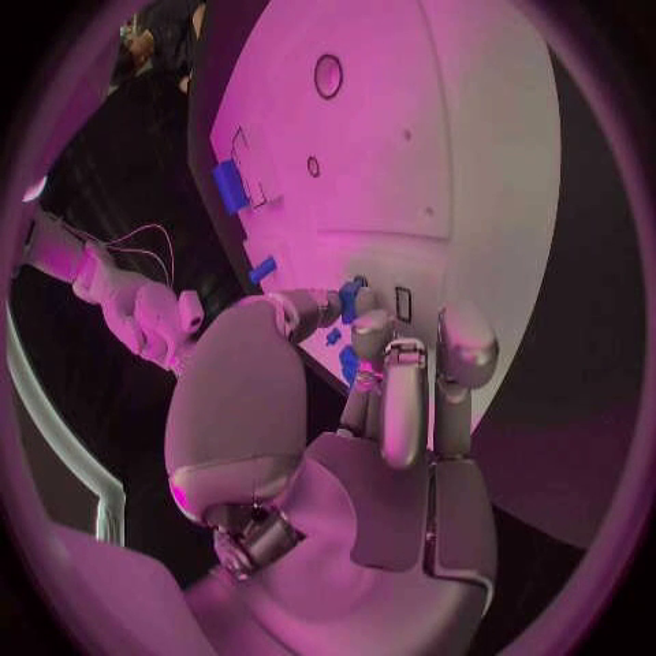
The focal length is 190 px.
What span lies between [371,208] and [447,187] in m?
0.048

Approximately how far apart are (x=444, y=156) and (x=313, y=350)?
0.344m

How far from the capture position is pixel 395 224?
100mm

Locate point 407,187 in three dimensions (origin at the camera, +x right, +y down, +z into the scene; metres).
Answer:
(0.041, -0.058, 0.084)

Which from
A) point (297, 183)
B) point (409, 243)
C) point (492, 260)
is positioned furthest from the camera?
point (297, 183)

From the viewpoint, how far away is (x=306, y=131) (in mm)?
106

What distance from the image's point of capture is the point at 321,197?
0.430ft

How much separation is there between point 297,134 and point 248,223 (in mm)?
198

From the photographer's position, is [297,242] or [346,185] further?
[297,242]

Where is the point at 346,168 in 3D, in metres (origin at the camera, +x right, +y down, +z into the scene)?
(0.010, -0.080, 0.102)

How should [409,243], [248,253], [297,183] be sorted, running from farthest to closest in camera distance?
[248,253] → [297,183] → [409,243]

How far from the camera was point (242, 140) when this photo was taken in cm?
14.0

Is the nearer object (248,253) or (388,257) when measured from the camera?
(388,257)

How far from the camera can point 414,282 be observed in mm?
115

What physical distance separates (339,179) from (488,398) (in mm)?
175

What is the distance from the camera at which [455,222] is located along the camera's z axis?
3.09 inches

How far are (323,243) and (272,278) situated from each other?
0.524 feet

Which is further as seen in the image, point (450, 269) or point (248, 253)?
point (248, 253)

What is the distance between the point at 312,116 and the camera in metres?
0.096

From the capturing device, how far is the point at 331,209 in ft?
0.430

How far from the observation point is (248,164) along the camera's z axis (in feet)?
0.518

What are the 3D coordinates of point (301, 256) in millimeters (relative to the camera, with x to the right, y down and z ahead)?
(-34, -63, 204)
